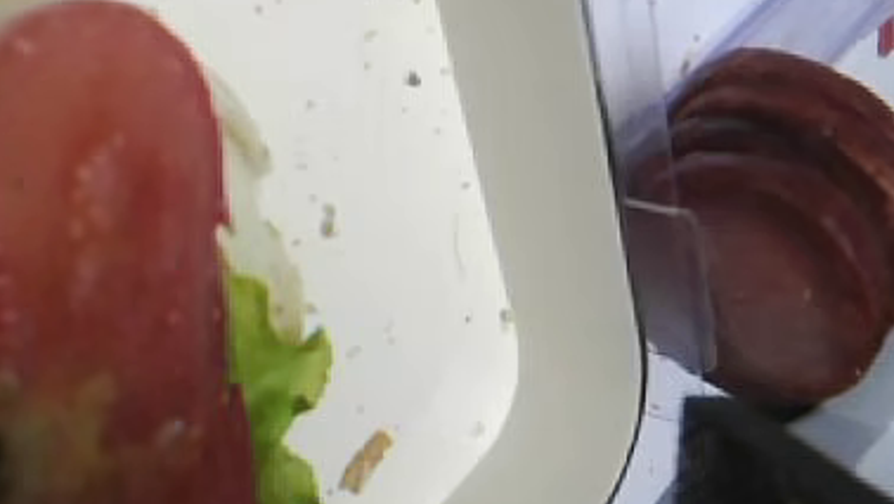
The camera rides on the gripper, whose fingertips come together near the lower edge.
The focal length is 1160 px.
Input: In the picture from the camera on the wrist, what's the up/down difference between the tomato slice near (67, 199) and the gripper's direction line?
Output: Looks like 32 mm up.
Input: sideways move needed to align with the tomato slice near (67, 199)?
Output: That's 26 mm left.
